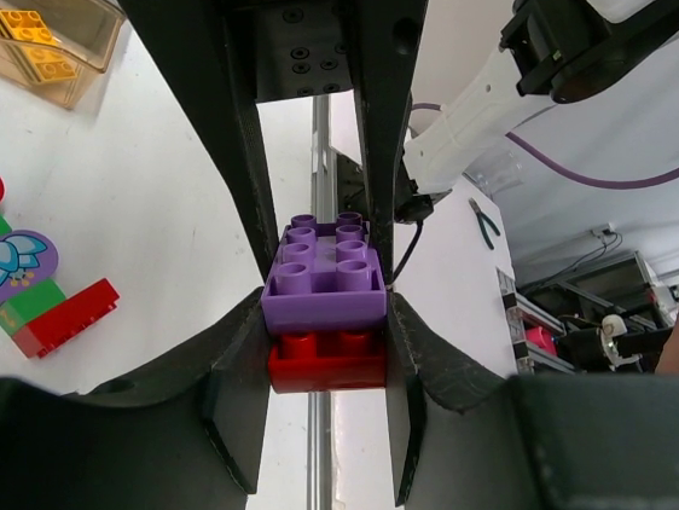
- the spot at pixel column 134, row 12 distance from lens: 111 mm
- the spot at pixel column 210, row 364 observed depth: 88 mm
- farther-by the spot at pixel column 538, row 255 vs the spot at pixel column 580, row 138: 1646 mm
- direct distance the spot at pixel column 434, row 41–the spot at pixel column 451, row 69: 67 mm
